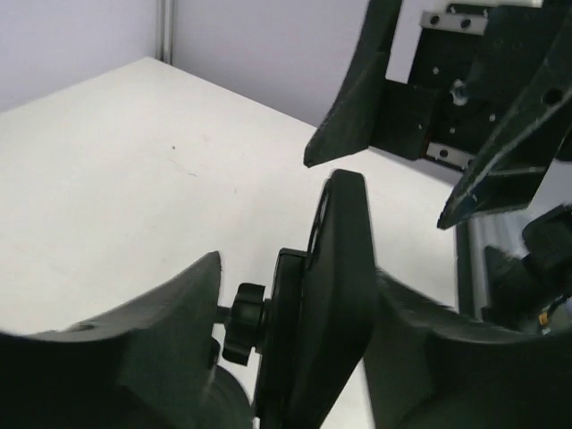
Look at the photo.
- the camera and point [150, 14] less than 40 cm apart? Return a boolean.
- false
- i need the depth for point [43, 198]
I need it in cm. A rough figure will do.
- 41 cm.
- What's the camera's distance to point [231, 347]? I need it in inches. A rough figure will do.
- Somewhere near 6 in.
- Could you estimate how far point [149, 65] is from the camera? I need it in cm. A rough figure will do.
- Looks like 72 cm.
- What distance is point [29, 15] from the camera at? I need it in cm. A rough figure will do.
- 49 cm, roughly.
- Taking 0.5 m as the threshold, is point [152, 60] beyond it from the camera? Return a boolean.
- true
